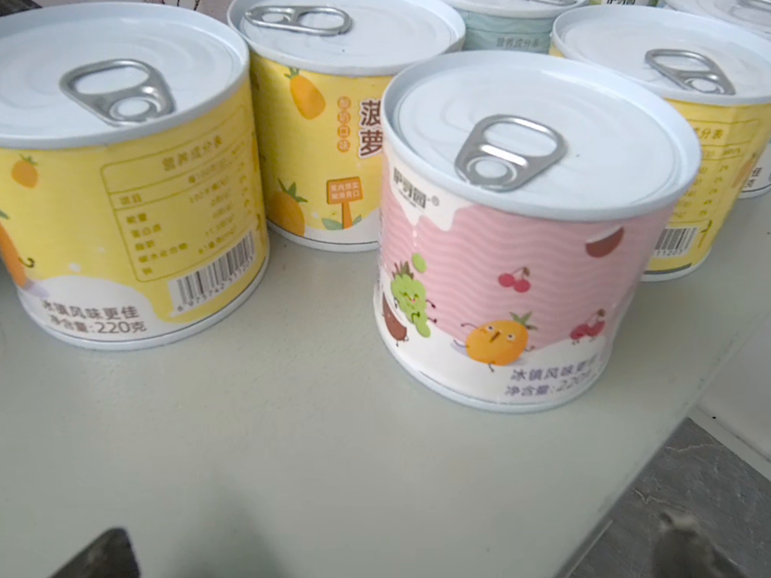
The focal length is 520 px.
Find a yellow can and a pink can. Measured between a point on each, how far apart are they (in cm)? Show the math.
Yellow can: pixel (85, 109), depth ≈ 12.0 cm
Pink can: pixel (542, 160), depth ≈ 11.7 cm
Difference in the image plane ≈ 10.5 cm
Depth difference = 12.0 − 11.7 = 0.3 cm
Distance = √(difference in the image plane² + depth difference²) = √(10.5² + 0.3²) = 10.5 cm
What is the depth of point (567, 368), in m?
0.133
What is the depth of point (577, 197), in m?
0.108
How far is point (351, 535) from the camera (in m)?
0.115
